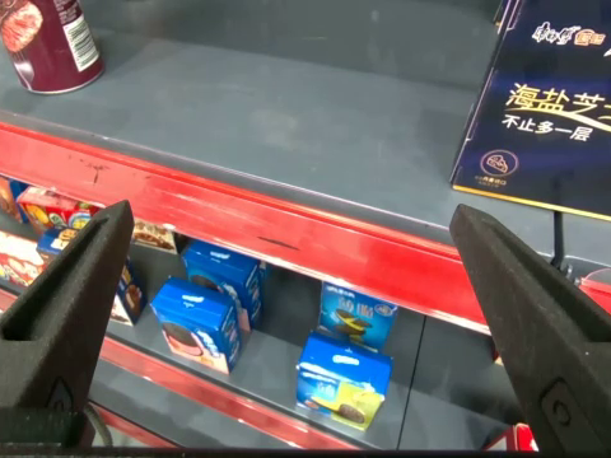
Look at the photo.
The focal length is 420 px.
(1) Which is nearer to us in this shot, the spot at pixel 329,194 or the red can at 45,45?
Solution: The spot at pixel 329,194 sits closer.
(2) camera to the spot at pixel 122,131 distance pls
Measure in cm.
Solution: Close to 27.7 centimeters.
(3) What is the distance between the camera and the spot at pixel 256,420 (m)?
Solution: Roughly 0.580 meters from the viewpoint.
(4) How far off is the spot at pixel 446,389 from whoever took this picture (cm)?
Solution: Maybe 59.3 centimeters.
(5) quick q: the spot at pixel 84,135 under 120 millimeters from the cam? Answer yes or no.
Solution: no
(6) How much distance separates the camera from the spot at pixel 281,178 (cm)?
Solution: Estimated at 25.0 centimeters.
